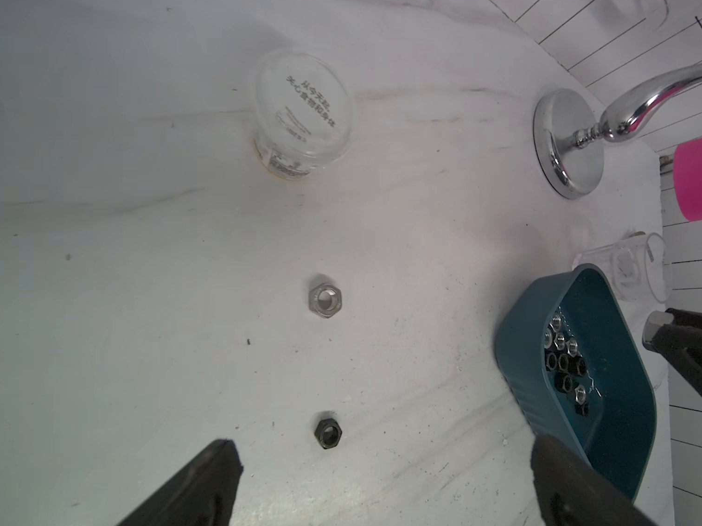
distance gripper fingertips→the teal storage box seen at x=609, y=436? Measure in cm. Tell me briefly.
=> About 44.6 cm straight-line.
Depth reading at the silver nut seen at x=324, y=297? Measure in cm. Tell me briefly.
=> Looks like 25.3 cm.
